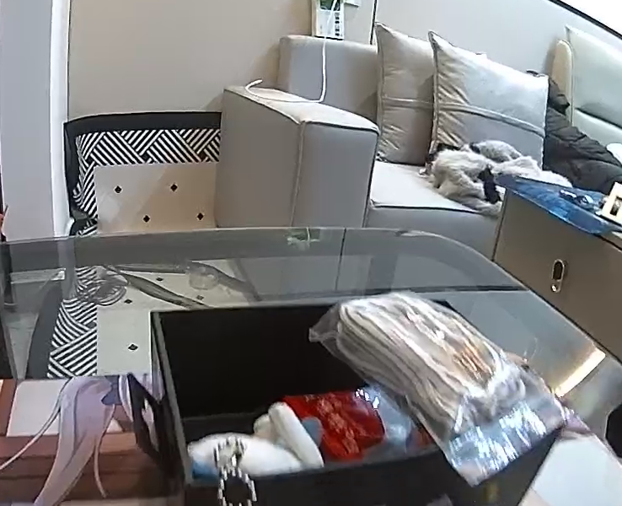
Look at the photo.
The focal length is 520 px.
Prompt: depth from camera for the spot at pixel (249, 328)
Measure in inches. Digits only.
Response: 10.5

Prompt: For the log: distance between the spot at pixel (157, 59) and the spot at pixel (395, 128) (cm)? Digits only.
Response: 79.1

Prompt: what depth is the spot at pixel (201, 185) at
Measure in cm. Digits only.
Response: 177.4

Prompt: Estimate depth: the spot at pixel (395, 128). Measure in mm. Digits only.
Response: 1628

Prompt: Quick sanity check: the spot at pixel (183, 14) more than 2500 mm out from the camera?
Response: No

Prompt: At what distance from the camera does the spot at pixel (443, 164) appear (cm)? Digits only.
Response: 133.0

